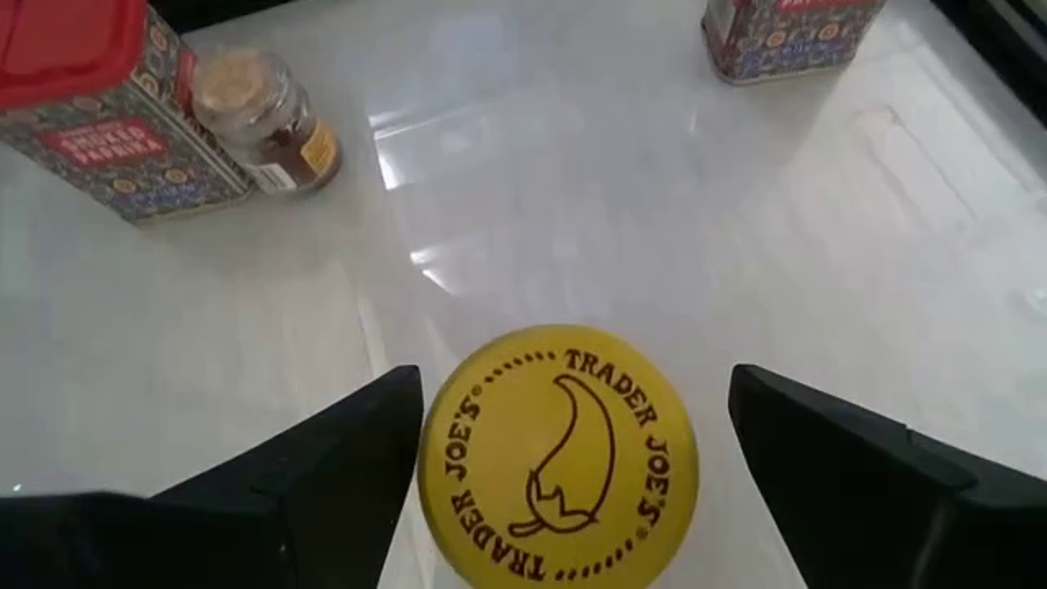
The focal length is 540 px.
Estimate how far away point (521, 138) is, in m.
0.26
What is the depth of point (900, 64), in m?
0.25
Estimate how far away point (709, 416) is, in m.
0.20
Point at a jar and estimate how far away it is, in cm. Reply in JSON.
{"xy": [252, 107], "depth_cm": 20.8}
